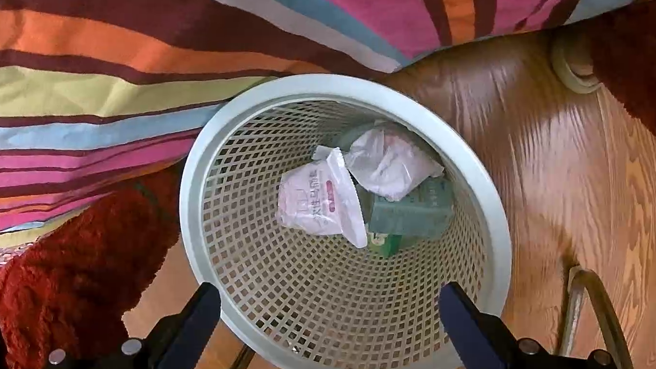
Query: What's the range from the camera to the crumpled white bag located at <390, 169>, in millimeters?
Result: About 257 millimeters from the camera.
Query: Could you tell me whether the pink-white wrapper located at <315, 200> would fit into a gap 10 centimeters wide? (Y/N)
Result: Y
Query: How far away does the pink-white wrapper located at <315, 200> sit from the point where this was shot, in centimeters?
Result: It's about 27.9 centimeters away.
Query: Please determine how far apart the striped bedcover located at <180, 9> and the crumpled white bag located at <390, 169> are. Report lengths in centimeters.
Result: Roughly 21.9 centimeters.
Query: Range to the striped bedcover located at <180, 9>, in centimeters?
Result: Estimated at 6.1 centimeters.
